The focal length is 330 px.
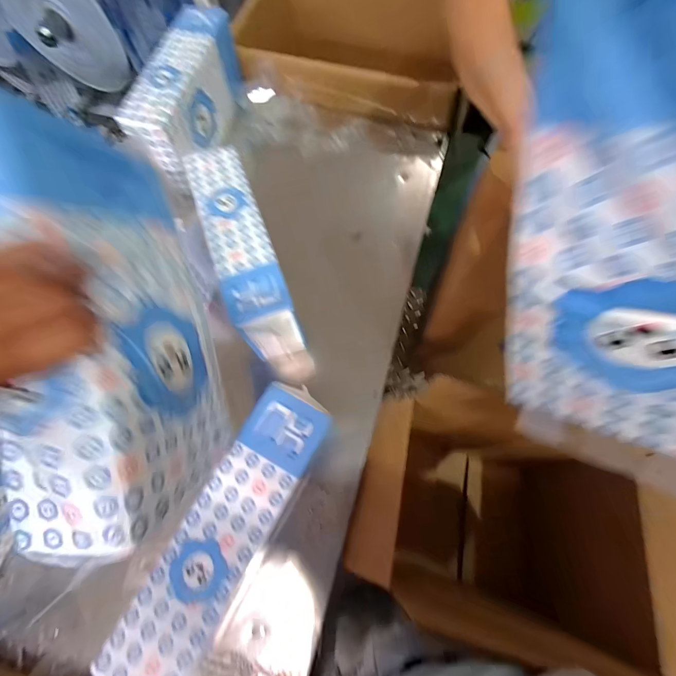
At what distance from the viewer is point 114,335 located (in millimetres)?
223

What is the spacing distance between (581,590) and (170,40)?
4.179 ft

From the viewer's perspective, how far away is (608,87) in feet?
0.48

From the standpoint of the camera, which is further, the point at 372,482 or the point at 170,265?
the point at 372,482

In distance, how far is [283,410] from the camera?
15.54 inches

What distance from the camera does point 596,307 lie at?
0.22 m

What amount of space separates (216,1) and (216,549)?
4.318ft

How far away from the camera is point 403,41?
1.04 metres

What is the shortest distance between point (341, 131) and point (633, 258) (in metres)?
0.73

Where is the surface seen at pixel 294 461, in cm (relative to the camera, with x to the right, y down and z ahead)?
(-5.0, 14.0, 37.9)

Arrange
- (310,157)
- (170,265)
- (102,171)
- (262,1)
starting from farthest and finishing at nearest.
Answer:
(262,1), (310,157), (170,265), (102,171)

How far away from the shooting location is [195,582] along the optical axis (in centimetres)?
34.0

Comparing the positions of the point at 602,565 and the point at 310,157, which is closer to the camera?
the point at 602,565

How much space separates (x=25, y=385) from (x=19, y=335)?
3.5 centimetres

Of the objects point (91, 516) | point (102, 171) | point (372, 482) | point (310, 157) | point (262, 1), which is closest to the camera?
point (91, 516)

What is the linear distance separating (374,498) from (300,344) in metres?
0.26

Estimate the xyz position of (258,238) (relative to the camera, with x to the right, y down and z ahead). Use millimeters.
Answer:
(-116, -144, 482)

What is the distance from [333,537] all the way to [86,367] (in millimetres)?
437

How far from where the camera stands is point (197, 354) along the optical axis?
31.3 centimetres

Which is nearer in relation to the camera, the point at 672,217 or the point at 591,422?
the point at 672,217

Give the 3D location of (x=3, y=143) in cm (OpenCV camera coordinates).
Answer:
(-20.5, -12.0, 20.4)

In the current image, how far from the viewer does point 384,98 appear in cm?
74.8

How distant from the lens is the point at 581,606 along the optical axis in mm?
594
